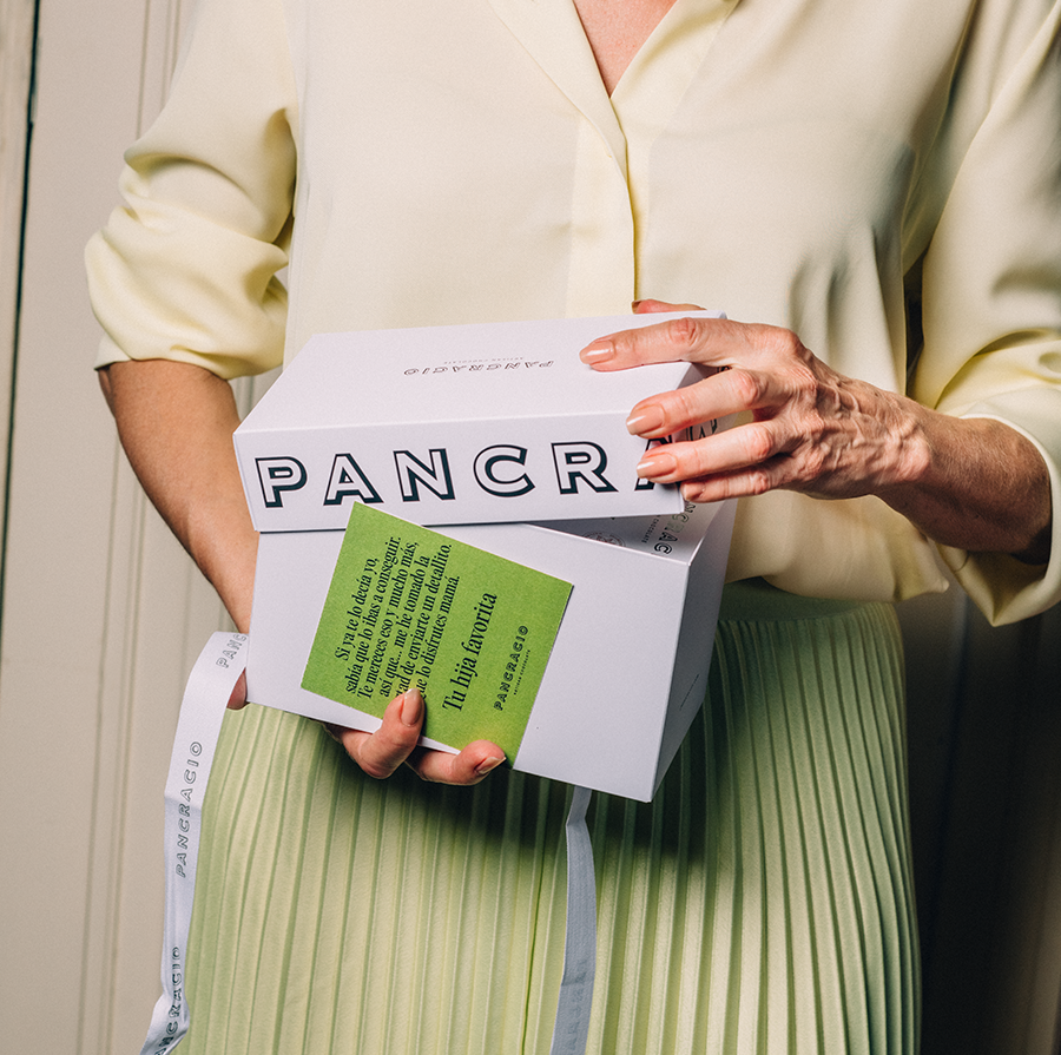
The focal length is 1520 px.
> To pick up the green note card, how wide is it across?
~109 mm.
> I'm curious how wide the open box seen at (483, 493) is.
~230 mm.
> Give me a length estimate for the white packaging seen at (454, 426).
~214 mm.
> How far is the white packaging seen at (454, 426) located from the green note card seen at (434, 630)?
~109 mm.
